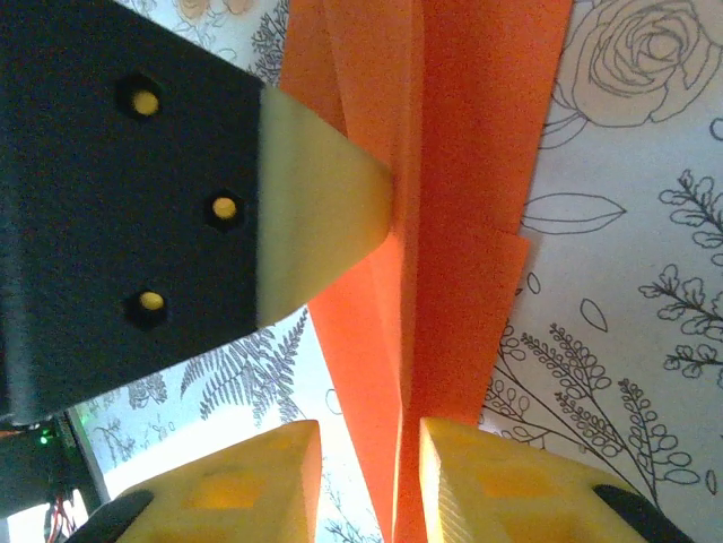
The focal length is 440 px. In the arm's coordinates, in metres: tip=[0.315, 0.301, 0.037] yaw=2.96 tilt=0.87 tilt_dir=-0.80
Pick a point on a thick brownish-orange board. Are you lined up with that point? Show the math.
Thick brownish-orange board: pixel (437, 85)
Spot straight below the gripper: (427, 416)
Error right in the picture ~ 0.007 m
Error up in the picture ~ 0.079 m
Picture right, in the arm's axes = (cos(yaw), sin(yaw)) = (cos(2.96), sin(2.96)) = (-0.984, 0.181)
Picture up, in the arm's axes = (-sin(yaw), cos(yaw)) = (-0.181, -0.984)
Move = error right * picture right + error up * picture up = 0.007 * (-0.984, 0.181) + 0.079 * (-0.181, -0.984) = (-0.021, -0.076) m
Target = tip + move = (0.315, 0.301) + (-0.021, -0.076) = (0.294, 0.225) m
Length of the move = sqrt((-0.021)**2 + (-0.076)**2) = 0.079 m
Lined up (within 0.02 m)? 0.079 >= 0.02, so no
